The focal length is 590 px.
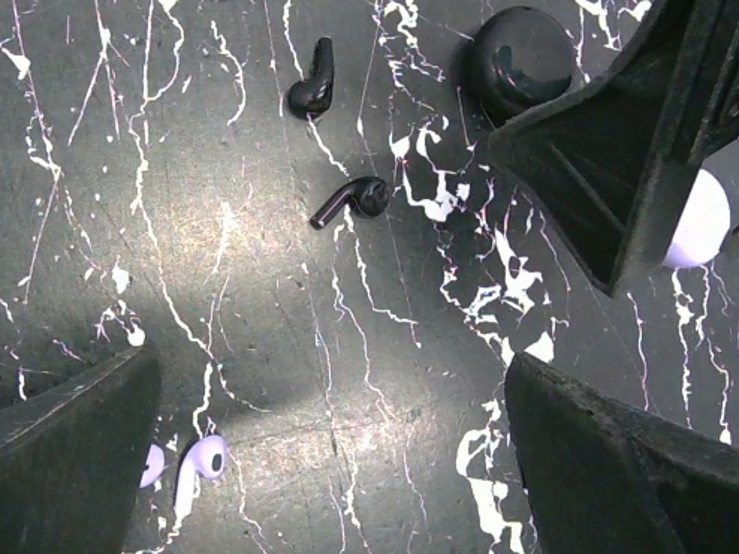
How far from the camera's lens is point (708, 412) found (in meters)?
0.306

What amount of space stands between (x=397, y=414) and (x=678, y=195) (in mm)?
137

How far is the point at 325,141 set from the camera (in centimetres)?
23.8

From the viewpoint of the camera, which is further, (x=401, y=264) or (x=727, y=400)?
(x=727, y=400)

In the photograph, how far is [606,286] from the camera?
179 mm

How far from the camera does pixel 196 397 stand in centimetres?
21.7

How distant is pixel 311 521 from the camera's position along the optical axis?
0.231 metres

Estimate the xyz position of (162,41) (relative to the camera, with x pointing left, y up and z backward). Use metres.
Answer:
(0.078, 0.089, -0.217)

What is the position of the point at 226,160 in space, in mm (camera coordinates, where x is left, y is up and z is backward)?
(55, 45, -224)

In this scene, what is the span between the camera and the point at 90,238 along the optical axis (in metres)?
0.206

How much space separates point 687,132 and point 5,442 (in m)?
0.146

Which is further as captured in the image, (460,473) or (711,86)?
(460,473)

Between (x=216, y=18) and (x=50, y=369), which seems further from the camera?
(x=216, y=18)

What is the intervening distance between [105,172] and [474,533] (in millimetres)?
212

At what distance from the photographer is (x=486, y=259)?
263mm

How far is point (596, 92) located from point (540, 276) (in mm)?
123

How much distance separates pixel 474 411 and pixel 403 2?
179 millimetres

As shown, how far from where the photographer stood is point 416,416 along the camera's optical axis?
249 mm

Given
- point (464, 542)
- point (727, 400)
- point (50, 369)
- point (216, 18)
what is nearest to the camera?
point (50, 369)

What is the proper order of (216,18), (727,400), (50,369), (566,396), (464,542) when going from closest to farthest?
1. (566,396)
2. (50,369)
3. (216,18)
4. (464,542)
5. (727,400)

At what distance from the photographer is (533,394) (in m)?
0.131

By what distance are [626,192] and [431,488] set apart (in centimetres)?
14.6

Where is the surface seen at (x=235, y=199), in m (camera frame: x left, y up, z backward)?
(0.052, 0.030, -0.225)
